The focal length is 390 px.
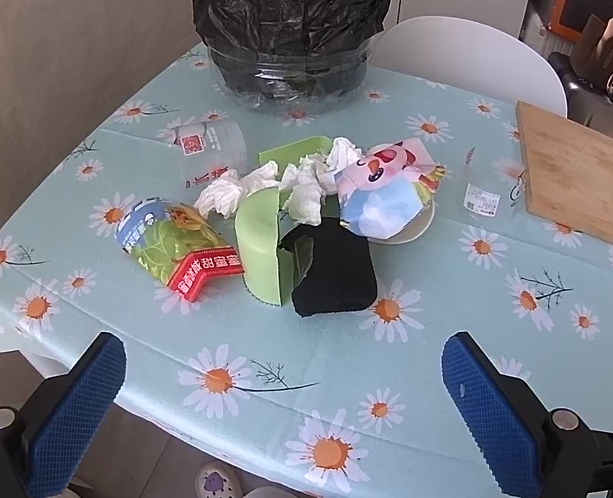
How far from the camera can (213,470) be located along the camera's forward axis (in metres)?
0.822

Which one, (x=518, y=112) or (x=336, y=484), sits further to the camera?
(x=518, y=112)

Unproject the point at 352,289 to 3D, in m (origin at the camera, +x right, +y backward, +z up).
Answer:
(0.037, -0.312, -0.032)

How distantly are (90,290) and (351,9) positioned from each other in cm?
40.6

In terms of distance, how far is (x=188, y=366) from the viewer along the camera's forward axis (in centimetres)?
30.6

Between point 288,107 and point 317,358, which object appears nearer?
point 317,358

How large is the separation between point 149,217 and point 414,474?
1.032ft

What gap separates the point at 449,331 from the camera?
331 millimetres

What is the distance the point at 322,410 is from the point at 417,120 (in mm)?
407

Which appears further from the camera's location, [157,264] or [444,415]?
[157,264]

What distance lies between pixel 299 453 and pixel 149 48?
0.919 metres

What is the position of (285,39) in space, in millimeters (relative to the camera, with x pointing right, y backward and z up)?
(-21, -392, 231)

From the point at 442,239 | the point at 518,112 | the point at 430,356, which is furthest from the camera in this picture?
the point at 518,112

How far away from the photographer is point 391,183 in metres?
0.306

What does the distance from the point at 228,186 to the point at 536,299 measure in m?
0.329

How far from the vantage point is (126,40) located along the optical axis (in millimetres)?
724

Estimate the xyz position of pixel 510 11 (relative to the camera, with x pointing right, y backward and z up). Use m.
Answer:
(0.803, -1.158, 0.887)

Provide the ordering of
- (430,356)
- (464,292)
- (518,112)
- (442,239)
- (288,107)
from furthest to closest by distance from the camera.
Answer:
(518,112) → (288,107) → (442,239) → (464,292) → (430,356)

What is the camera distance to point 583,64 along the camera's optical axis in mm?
870

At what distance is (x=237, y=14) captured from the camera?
14.98 inches

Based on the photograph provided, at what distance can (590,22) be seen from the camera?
30.91 inches

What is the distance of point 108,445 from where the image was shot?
0.872 meters

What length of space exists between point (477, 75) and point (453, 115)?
20.4 cm
